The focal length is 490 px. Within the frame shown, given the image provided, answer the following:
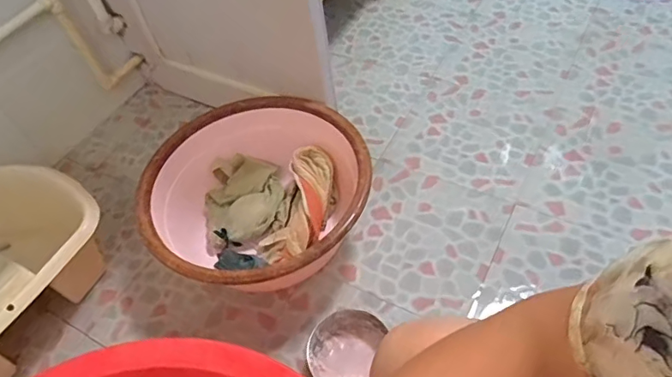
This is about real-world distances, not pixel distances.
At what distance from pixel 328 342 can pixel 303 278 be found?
134 mm

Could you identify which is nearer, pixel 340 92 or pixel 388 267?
pixel 388 267

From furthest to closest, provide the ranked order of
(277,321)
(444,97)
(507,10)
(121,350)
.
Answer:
(507,10) → (444,97) → (277,321) → (121,350)

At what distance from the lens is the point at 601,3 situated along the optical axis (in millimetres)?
1362

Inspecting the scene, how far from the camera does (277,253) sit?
90.5 cm

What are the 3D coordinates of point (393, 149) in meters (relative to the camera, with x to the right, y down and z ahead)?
(0.124, -0.085, 1.077)

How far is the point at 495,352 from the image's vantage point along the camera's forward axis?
0.926 ft

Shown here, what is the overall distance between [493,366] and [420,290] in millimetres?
588

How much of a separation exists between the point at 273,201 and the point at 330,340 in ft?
0.95

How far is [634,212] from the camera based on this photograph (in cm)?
91.2

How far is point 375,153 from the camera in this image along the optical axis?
3.539 feet

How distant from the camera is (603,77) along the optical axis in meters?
1.15

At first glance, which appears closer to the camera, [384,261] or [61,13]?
[384,261]

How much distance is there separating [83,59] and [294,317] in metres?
0.75

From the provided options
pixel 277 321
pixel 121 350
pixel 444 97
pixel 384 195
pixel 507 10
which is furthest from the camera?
pixel 507 10

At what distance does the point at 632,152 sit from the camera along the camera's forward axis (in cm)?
100.9

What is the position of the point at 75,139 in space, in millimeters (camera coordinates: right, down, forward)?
(-622, -118, 1182)

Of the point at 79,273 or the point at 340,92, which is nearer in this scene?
the point at 79,273

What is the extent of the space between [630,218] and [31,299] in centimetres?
102.6

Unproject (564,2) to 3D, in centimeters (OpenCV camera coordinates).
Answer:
(63.2, -51.6, 136.8)

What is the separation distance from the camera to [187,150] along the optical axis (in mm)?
1048

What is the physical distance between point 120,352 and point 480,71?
982 mm

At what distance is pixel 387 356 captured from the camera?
0.38 metres
